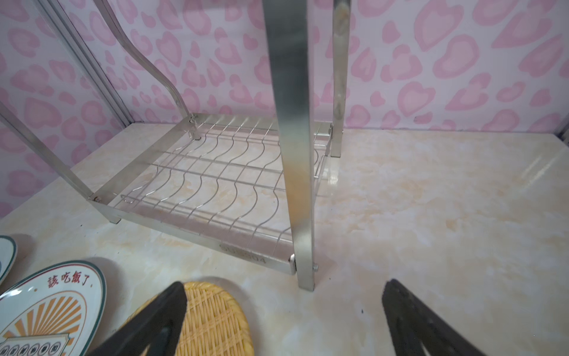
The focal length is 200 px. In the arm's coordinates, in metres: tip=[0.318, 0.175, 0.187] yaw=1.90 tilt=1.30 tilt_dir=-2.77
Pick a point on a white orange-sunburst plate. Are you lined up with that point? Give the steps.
White orange-sunburst plate: pixel (52, 307)
Going straight down, the gripper lands: below the image
Error right in the image ≈ -0.359 m
Error up in the image ≈ 0.057 m
Image right, in the arm's axes = (cos(yaw), sin(yaw)) = (cos(1.90), sin(1.90)) = (-0.323, 0.946)
Image up, in the arm's axes = (-sin(yaw), cos(yaw)) = (-0.946, -0.323)
Move = error right × image right + error up × image up = -0.359 × (-0.323, 0.946) + 0.057 × (-0.946, -0.323) = (0.062, -0.358) m
Goal = tip + move = (0.318, 0.175) + (0.062, -0.358) = (0.380, -0.183) m
Length of the move = √(0.062² + (-0.358)²) = 0.363 m
Lined up (within 0.02 m)? 0.363 ≥ 0.02, so no
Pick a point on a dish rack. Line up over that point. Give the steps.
Dish rack: pixel (200, 188)
Going straight down, the gripper lands: below the image
Error right in the image ≈ -0.202 m
Error up in the image ≈ 0.262 m
Image right, in the arm's axes = (cos(yaw), sin(yaw)) = (cos(1.90), sin(1.90)) = (-0.323, 0.946)
Image up, in the arm's axes = (-sin(yaw), cos(yaw)) = (-0.946, -0.323)
Move = error right × image right + error up × image up = -0.202 × (-0.323, 0.946) + 0.262 × (-0.946, -0.323) = (-0.183, -0.276) m
Goal = tip + move = (0.318, 0.175) + (-0.183, -0.276) = (0.135, -0.101) m
Length of the move = √((-0.183)² + (-0.276)²) = 0.331 m
Already lined up (within 0.02 m)? 0.331 ≥ 0.02, so no
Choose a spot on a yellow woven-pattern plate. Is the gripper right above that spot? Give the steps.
Yellow woven-pattern plate: pixel (214, 333)
Going straight down, the gripper lands: below the image
Error right in the image ≈ -0.105 m
Error up in the image ≈ 0.023 m
Image right, in the arm's axes = (cos(yaw), sin(yaw)) = (cos(1.90), sin(1.90)) = (-0.323, 0.946)
Image up, in the arm's axes = (-sin(yaw), cos(yaw)) = (-0.946, -0.323)
Move = error right × image right + error up × image up = -0.105 × (-0.323, 0.946) + 0.023 × (-0.946, -0.323) = (0.012, -0.107) m
Goal = tip + move = (0.318, 0.175) + (0.012, -0.107) = (0.330, 0.068) m
Length of the move = √(0.012² + (-0.107)²) = 0.108 m
Lined up (within 0.02 m)? 0.108 ≥ 0.02, so no
